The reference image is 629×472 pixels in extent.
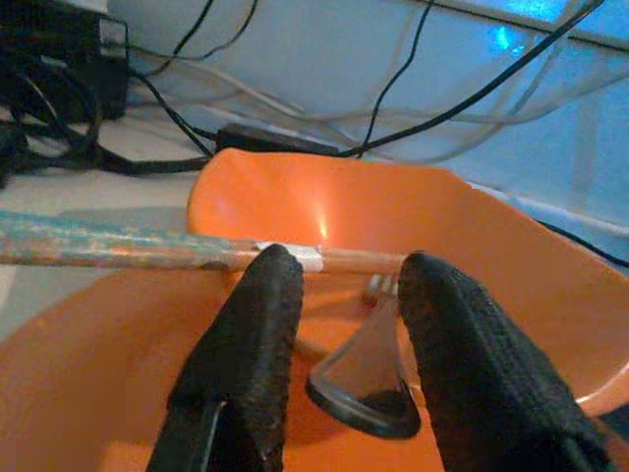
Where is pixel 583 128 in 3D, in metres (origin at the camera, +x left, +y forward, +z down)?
(-0.275, 0.404, -0.115)

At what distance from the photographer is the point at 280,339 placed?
69 mm

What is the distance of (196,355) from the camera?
0.215 feet

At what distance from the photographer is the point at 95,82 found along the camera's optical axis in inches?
16.43

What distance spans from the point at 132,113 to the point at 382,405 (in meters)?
0.500

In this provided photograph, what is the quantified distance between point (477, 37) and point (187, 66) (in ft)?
1.056

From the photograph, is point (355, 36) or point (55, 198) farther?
point (355, 36)

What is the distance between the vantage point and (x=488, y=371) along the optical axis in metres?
0.061

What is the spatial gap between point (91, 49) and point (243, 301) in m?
0.447

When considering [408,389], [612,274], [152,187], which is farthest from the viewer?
[152,187]

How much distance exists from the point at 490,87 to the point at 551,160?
0.136 metres

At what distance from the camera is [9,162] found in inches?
10.51

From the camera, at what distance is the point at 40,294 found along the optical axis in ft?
0.617

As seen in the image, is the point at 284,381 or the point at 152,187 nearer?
the point at 284,381

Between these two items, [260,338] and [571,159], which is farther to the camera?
[571,159]

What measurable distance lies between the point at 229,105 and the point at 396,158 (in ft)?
0.688

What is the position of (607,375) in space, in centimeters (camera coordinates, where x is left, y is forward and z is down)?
(-9.0, 12.1, 4.2)

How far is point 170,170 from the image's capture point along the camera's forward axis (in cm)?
35.0

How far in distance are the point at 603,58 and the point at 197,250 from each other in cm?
44.0

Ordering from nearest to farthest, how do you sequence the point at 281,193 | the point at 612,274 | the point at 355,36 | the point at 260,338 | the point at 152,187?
1. the point at 260,338
2. the point at 612,274
3. the point at 281,193
4. the point at 152,187
5. the point at 355,36

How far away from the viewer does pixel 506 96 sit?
0.406 meters

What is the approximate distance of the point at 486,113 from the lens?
1.372 feet

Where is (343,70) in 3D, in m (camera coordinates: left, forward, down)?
(-0.029, 0.431, -0.184)
